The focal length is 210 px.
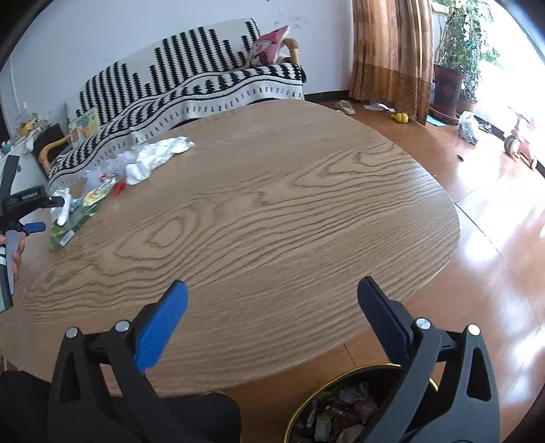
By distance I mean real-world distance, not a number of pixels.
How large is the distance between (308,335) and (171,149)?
1.099ft

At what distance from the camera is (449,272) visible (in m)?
0.531

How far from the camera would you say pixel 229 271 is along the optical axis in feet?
0.513

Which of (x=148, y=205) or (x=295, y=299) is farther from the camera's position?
(x=148, y=205)

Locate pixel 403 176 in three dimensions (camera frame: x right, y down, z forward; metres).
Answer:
(0.150, -0.054, 0.204)

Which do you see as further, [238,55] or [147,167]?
[238,55]

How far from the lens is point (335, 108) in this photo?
164.7cm

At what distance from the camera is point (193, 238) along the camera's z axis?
0.605 ft

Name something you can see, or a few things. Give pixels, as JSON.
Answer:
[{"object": "trash bin", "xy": [341, 412]}]

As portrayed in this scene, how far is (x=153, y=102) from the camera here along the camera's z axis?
830mm

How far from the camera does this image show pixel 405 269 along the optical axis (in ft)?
0.438

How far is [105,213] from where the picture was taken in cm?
24.7

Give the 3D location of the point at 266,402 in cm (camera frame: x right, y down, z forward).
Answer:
(-1.8, 44.9, 38.1)

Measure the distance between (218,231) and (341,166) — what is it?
15.6 cm

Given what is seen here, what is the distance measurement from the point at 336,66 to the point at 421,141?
45.42 inches

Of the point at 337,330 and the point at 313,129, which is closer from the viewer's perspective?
the point at 337,330

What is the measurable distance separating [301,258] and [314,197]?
2.73 inches

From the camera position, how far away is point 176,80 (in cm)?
106.1
